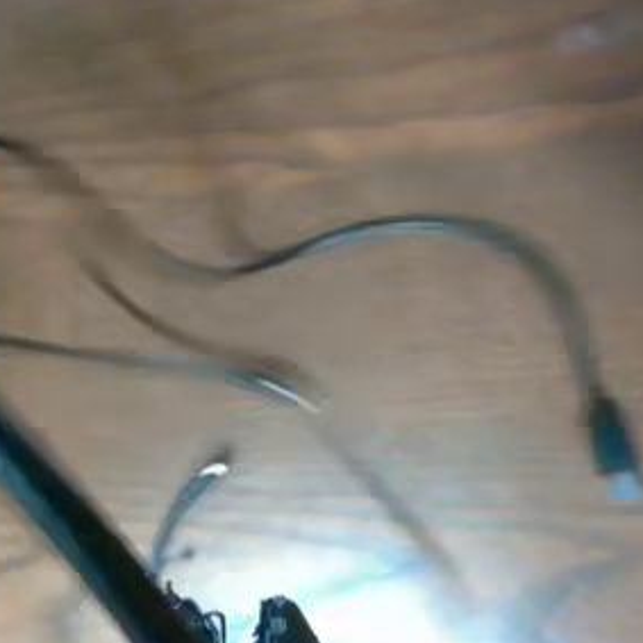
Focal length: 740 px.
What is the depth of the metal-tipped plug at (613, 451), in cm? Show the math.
Physical size: about 4.6 cm
Opposite edges: (597, 394), (628, 501)
Apparent size = sqrt((628 - 597)^2 + (501 - 394)^2) = 111 px
Depth = focal length * physical size / apparent size = 740 * 4.6 / 111 = 30.7 cm
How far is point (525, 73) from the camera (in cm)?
32.1
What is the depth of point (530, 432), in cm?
31.7
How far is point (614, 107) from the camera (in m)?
0.308
